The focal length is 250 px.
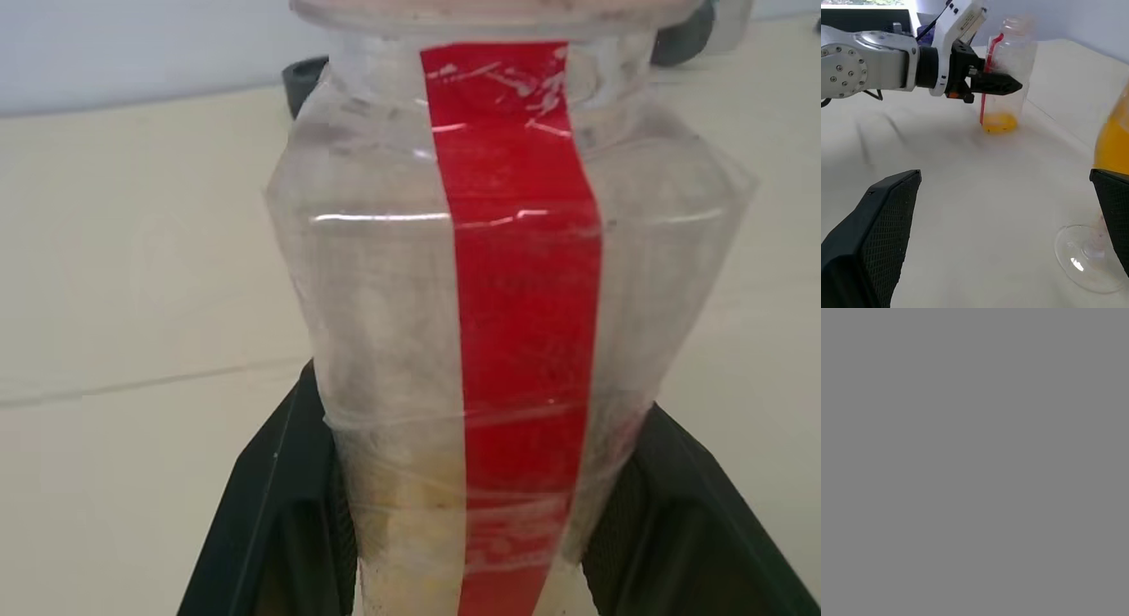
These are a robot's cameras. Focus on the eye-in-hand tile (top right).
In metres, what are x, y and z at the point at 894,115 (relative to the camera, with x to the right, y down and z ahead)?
(-0.125, -0.060, 0.399)

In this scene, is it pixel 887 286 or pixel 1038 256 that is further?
pixel 1038 256

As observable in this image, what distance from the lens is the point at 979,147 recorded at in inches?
14.03

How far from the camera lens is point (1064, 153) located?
36.3 cm

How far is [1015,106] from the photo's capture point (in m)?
0.376

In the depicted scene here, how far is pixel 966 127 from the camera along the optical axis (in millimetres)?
393

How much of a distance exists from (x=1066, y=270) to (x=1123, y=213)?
0.175 metres

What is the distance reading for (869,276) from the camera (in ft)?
0.199

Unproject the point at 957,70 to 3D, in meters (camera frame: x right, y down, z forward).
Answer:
(-0.020, -0.097, 0.296)

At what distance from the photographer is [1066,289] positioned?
0.709 feet

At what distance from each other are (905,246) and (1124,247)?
71mm

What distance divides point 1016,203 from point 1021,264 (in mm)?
70

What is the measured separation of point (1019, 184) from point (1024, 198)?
0.022 metres

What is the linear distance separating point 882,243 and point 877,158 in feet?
0.897

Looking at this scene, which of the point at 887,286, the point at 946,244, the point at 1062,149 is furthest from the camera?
the point at 1062,149

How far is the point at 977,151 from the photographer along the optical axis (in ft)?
1.146

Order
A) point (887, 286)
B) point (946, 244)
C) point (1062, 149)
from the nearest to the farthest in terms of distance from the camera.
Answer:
point (887, 286), point (946, 244), point (1062, 149)

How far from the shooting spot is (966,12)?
10.15 inches

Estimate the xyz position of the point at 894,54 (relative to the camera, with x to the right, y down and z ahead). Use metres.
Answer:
(-0.084, -0.103, 0.266)

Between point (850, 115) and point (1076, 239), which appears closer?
point (1076, 239)

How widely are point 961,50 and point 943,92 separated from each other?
0.052m

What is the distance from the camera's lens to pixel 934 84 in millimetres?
297

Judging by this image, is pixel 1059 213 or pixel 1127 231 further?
pixel 1059 213
